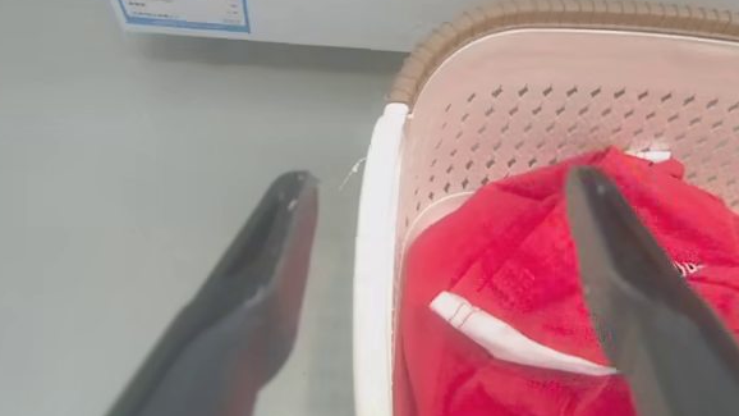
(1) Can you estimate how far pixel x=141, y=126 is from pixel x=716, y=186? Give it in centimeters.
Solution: Close to 35.6 centimeters.
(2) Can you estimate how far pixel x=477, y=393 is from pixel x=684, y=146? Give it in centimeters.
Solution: Close to 18.8 centimeters.
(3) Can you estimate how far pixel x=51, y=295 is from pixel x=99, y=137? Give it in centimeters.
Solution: Close to 9.3 centimeters.
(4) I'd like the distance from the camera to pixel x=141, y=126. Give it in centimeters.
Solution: Around 39.7 centimeters.
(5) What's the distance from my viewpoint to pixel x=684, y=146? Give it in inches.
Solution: That's 13.9 inches.
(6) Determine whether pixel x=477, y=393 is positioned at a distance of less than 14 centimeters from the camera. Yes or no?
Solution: No.
